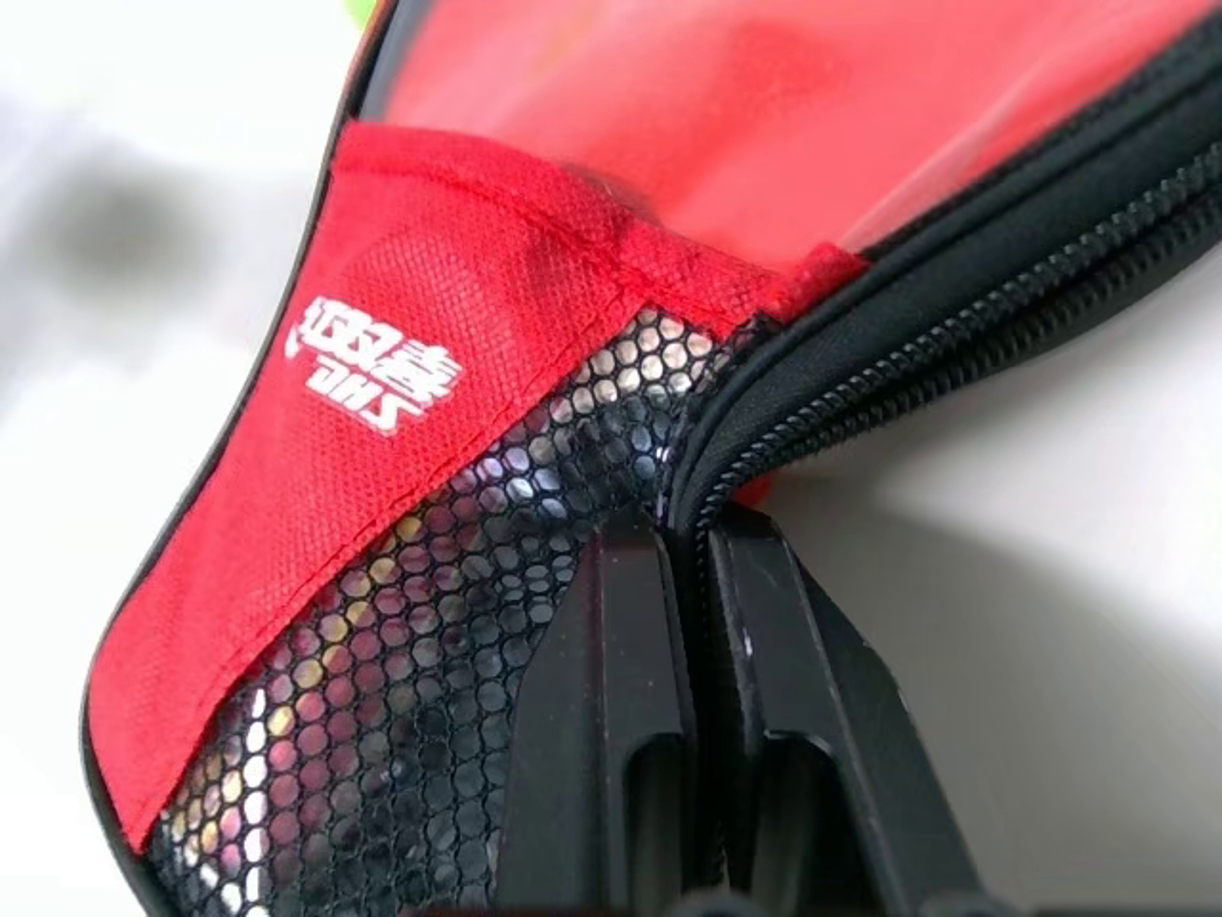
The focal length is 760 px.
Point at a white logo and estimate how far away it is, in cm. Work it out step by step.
Location: (379, 373)
Opposite edges: (346, 409), (388, 325)
Size in the image = sqrt((388 - 346)^2 + (409 - 325)^2) = 94 px
Real size ≈ 1.4 cm
Depth = focal length * real size / size in the image = 760 * 1.4 / 94 = 11.3 cm
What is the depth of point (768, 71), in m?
0.111
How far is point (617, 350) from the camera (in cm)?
10.0
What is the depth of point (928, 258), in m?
0.075
